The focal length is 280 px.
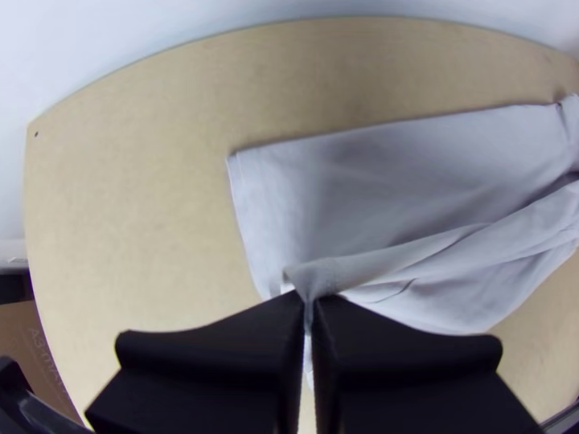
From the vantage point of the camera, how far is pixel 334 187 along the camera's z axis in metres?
0.233

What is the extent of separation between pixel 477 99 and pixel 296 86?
227 millimetres

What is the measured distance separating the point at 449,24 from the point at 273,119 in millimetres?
320

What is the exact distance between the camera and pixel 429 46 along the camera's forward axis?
0.271 metres

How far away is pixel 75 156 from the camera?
0.221 meters

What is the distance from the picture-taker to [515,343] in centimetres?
22.1

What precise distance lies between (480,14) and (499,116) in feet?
0.761

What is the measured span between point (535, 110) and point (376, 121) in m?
0.284

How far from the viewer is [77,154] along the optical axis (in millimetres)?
221

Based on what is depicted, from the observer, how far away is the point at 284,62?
24.9cm

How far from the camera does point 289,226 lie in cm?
22.6

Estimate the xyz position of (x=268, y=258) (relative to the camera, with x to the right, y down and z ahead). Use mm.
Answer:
(-17, 33, 221)

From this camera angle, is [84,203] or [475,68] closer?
[84,203]

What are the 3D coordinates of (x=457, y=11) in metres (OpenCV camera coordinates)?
(0.260, -0.334, 0.290)

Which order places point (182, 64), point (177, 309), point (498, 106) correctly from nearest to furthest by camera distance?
point (177, 309) → point (182, 64) → point (498, 106)

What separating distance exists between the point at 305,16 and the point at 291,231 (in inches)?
10.21

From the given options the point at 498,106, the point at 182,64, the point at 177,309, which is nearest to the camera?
the point at 177,309

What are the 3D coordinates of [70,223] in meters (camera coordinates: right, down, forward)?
(-0.218, 0.005, 0.212)

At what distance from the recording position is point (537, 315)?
228 mm

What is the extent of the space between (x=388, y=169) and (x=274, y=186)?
10.3 cm

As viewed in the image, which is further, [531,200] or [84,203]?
[531,200]

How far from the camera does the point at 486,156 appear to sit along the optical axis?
0.820 ft

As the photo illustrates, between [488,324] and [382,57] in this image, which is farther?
[382,57]
